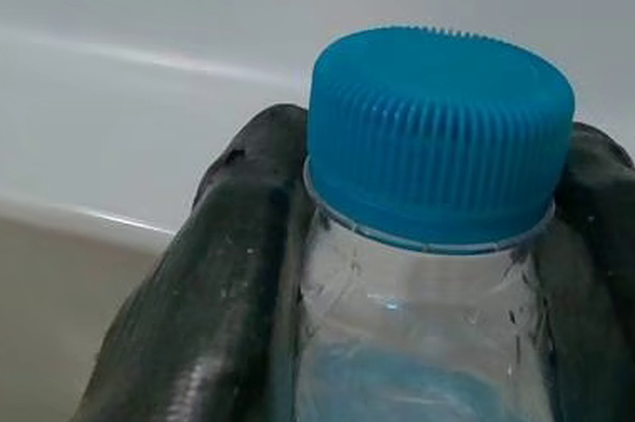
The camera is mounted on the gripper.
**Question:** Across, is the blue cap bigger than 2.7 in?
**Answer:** No

